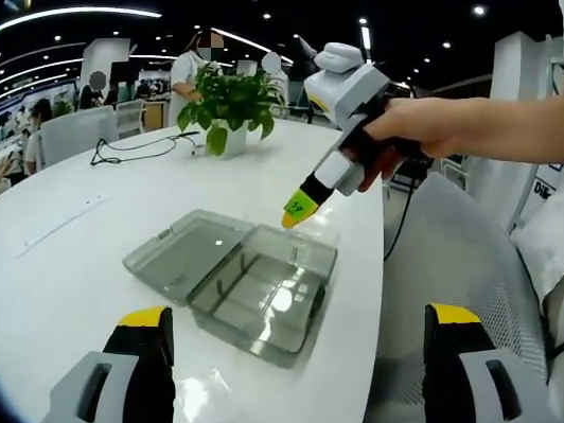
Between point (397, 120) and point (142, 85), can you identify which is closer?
point (397, 120)

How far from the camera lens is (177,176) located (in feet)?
1.755

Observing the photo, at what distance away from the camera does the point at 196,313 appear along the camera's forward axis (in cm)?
18.0

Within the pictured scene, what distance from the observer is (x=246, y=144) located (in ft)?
2.940

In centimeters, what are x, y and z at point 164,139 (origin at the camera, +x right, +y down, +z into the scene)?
(-53.8, -32.5, 88.1)

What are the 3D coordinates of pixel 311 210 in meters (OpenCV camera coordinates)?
(0.027, -0.001, 0.208)

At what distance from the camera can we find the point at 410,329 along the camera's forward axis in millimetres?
206

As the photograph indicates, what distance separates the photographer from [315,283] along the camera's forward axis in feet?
0.921

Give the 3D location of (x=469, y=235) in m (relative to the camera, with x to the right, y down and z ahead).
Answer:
(0.244, 0.033, 0.216)

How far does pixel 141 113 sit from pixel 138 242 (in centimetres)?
296.5

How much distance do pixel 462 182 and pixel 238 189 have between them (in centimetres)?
244.9

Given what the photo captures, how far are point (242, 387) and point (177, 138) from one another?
998mm

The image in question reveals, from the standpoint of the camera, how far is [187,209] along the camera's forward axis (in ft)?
1.325

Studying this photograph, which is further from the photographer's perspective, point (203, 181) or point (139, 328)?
point (203, 181)

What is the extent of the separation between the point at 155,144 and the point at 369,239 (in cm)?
87.2

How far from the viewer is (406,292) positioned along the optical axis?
26.1 centimetres

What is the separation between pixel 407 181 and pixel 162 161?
2879 mm

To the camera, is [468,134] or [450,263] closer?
[468,134]

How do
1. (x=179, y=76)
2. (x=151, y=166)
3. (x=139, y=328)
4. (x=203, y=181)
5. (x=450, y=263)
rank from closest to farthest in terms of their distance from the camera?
(x=139, y=328) → (x=450, y=263) → (x=203, y=181) → (x=151, y=166) → (x=179, y=76)

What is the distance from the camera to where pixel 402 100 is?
0.543ft

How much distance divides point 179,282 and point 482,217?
0.388m

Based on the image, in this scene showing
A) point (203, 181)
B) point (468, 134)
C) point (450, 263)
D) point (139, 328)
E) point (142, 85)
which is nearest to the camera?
point (139, 328)

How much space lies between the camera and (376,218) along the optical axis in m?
0.463
